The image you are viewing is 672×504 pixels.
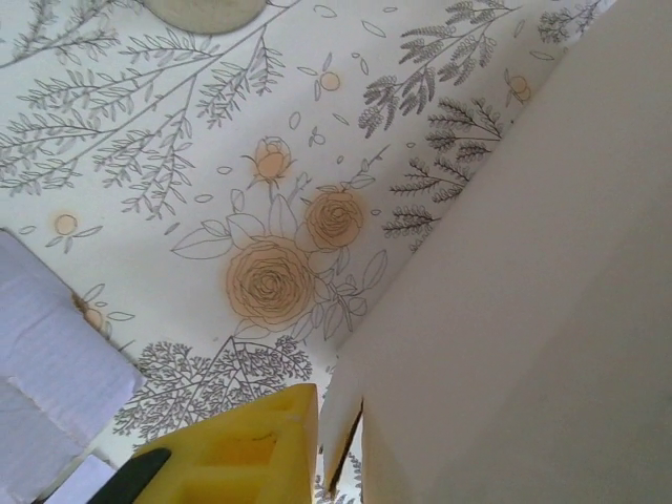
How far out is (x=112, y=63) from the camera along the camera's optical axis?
176 millimetres

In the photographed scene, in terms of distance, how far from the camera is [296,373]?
0.611 feet

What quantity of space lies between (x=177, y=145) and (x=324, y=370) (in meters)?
0.121

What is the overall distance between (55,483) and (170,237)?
4.34 inches

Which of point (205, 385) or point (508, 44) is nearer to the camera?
point (205, 385)

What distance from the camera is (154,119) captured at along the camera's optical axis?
178mm

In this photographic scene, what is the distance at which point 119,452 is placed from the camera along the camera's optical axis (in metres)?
0.172

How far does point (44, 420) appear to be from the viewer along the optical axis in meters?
0.156

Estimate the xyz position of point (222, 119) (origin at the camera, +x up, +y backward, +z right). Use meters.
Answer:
(0.060, -0.183, -0.053)

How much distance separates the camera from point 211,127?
7.19 inches

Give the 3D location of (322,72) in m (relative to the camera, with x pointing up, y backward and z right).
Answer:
(0.085, -0.192, -0.008)

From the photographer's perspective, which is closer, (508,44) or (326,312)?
(326,312)

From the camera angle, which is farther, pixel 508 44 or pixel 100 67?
pixel 508 44

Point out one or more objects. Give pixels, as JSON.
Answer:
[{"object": "box", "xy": [525, 316]}]

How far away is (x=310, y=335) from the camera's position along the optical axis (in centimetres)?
18.8

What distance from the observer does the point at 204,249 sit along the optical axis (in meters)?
0.180

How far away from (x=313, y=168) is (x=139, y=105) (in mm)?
81

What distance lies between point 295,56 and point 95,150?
0.323ft
